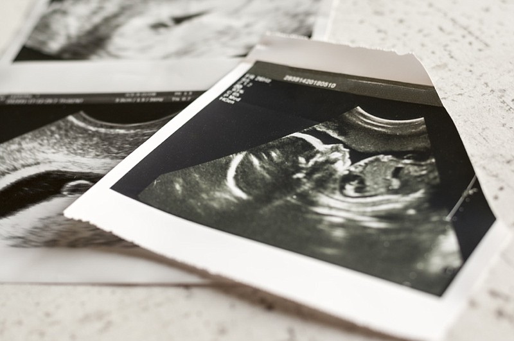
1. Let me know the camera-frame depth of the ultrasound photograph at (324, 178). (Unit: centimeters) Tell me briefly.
It's about 21.5 centimeters away.
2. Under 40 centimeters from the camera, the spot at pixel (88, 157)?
yes
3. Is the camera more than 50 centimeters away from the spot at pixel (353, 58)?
no
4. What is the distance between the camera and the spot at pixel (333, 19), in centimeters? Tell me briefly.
I'd say 28.7 centimeters.
